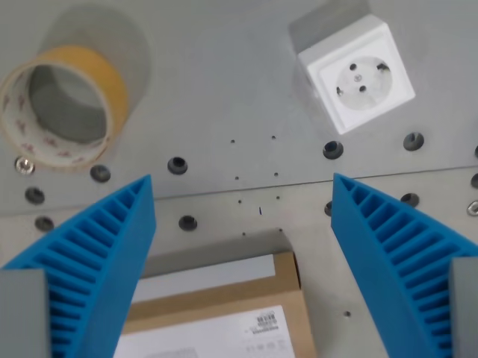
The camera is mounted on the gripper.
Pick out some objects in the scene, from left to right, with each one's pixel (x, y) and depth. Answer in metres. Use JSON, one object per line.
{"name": "yellow tape roll", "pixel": [19, 123], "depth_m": 0.358}
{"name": "cardboard box", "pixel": [254, 307], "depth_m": 0.403}
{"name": "white power socket", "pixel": [358, 73], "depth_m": 0.342}

